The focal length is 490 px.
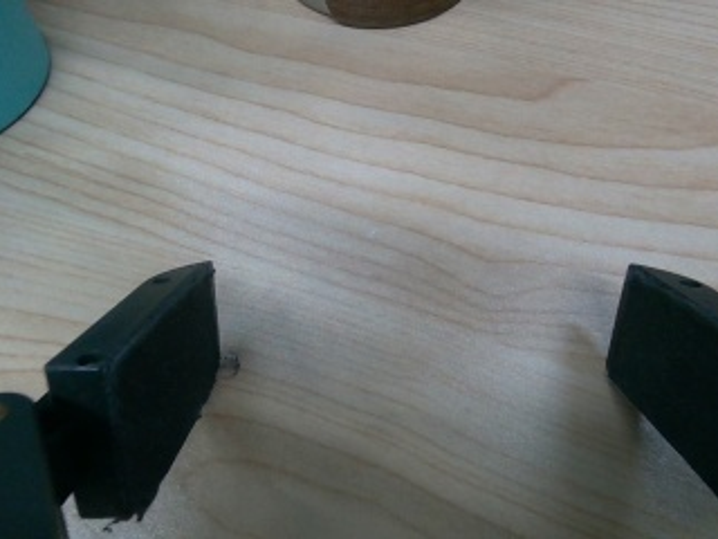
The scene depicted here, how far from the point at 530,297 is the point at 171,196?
9.0 centimetres

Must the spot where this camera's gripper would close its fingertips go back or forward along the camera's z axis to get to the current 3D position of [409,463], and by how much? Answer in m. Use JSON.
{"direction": "back", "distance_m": 0.020}

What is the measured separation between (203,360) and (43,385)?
4.3 cm

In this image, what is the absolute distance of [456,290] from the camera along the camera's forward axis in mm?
109

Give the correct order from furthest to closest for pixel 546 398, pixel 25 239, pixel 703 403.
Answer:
pixel 25 239 → pixel 546 398 → pixel 703 403

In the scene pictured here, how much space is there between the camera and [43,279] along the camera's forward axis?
0.369 feet

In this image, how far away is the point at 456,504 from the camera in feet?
0.29

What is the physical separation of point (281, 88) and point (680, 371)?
11.7cm

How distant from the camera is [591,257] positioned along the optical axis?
112mm

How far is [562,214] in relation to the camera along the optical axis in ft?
0.38

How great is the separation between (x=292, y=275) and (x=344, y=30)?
8.5cm

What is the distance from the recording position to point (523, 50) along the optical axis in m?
0.14

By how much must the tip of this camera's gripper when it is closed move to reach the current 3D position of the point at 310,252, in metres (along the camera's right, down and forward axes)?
(-0.021, -0.010, 0.002)

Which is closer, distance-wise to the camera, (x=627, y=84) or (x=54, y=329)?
(x=54, y=329)

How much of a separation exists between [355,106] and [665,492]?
114 mm

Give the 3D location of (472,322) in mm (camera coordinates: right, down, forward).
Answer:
(24, 11, 105)

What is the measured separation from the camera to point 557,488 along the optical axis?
90mm

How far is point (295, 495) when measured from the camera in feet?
0.30

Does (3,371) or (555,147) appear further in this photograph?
(555,147)

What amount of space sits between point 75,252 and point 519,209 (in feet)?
0.35

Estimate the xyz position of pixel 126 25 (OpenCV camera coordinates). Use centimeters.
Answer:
(-7.3, -7.7, 15.3)

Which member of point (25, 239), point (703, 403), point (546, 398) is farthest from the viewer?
point (25, 239)

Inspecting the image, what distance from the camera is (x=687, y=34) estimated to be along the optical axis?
0.477 ft

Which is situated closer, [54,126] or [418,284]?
[418,284]

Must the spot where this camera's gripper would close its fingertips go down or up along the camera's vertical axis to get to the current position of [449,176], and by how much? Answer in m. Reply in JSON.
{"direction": "up", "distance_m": 0.030}

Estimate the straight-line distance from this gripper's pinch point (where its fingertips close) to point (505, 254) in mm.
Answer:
26

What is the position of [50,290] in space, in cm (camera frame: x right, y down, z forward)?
(-7.0, 0.5, 11.1)
